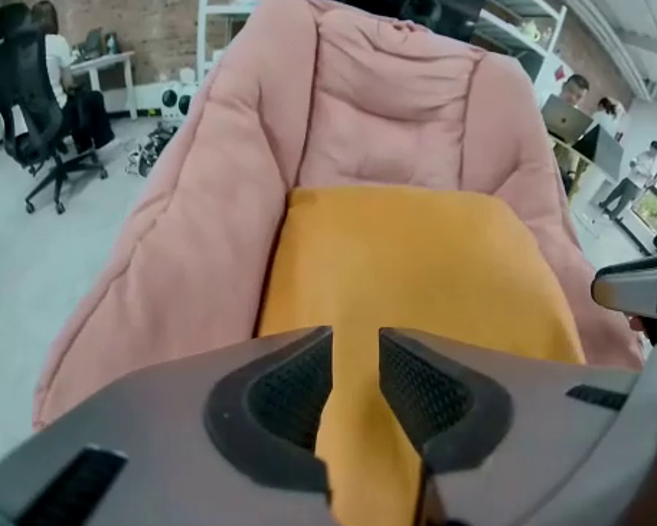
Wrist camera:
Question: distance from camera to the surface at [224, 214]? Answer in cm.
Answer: Its depth is about 20.9 cm.

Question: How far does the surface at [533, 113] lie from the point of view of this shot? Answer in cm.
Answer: Somewhere near 25.5 cm.

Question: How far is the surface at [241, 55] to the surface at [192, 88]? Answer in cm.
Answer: I get 184.8 cm.

